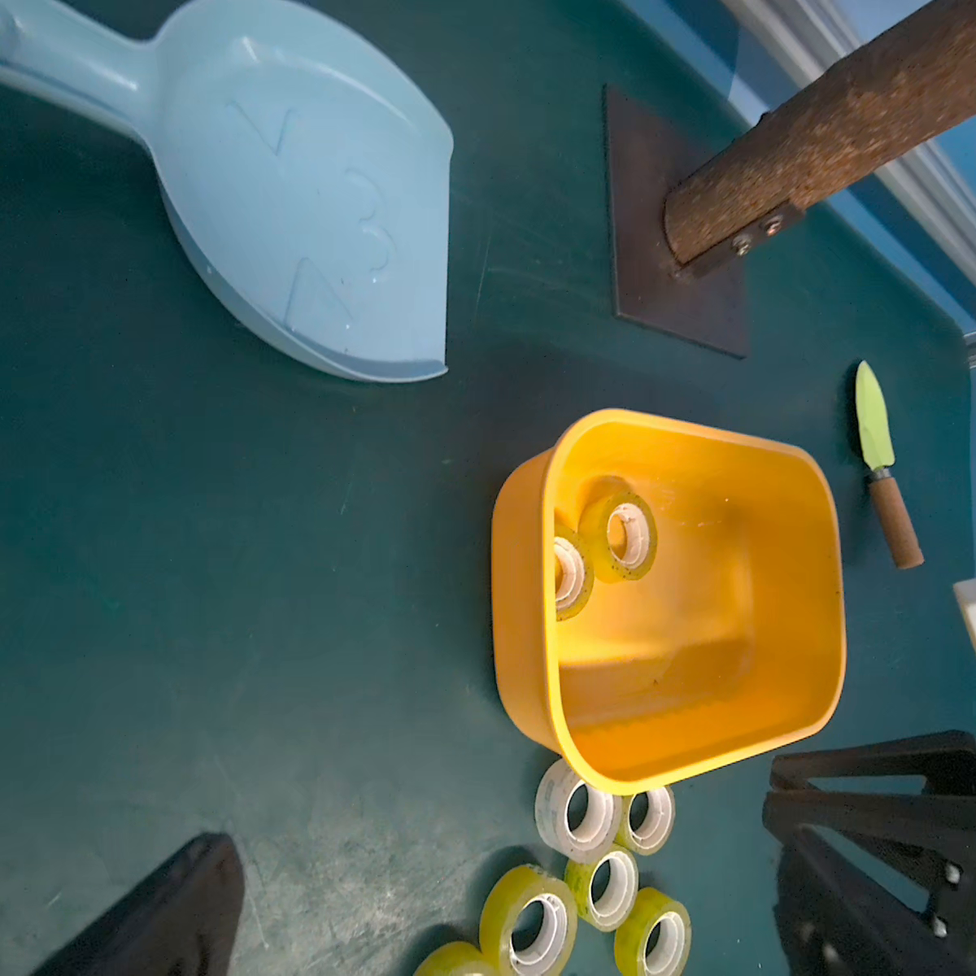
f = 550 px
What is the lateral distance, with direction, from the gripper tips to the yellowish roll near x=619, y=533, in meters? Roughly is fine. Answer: 0.06 m right
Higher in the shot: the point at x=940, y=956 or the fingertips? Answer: the fingertips
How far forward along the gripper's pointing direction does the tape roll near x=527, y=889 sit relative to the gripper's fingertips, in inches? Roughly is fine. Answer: approximately 4 in
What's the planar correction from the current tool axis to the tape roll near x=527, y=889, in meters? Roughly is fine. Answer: 0.01 m right / 0.18 m down
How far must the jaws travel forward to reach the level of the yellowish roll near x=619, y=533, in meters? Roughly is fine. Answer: approximately 0.22 m
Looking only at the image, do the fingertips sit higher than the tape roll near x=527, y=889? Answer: yes
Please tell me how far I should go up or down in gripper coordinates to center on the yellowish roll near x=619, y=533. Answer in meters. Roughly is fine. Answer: 0.06 m down
